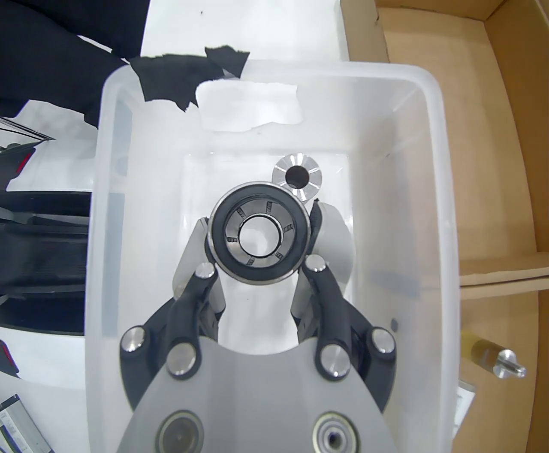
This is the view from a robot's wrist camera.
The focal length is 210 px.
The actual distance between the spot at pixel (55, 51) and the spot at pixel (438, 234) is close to 604mm.
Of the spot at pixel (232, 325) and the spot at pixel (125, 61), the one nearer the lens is the spot at pixel (232, 325).
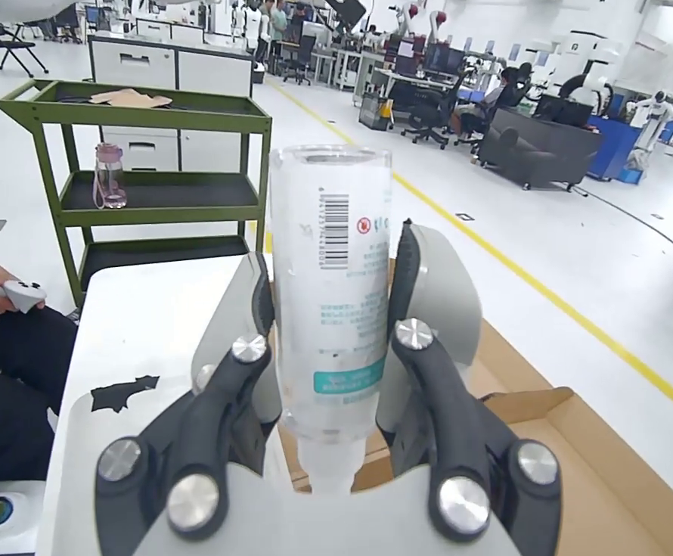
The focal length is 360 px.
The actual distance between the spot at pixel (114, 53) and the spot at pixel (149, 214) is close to 793mm.
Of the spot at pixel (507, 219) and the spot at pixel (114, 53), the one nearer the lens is the spot at pixel (114, 53).
